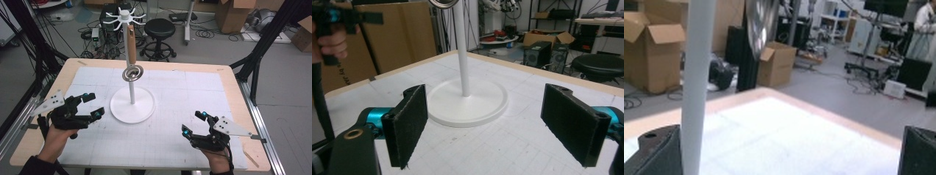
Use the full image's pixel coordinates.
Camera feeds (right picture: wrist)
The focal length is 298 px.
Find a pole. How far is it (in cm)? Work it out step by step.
Location: (696, 101)
Endpoints: (683, 103), (704, 105)
Apparent size = √((704 - 683)² + (105 - 103)²) = 21 px
Real size ≈ 1.7 cm
Distance = focal length · real size / apparent size = 298 · 1.7 / 21 = 24.1 cm
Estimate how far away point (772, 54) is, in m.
2.628
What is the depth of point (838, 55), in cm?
461.2
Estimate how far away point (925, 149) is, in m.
0.084
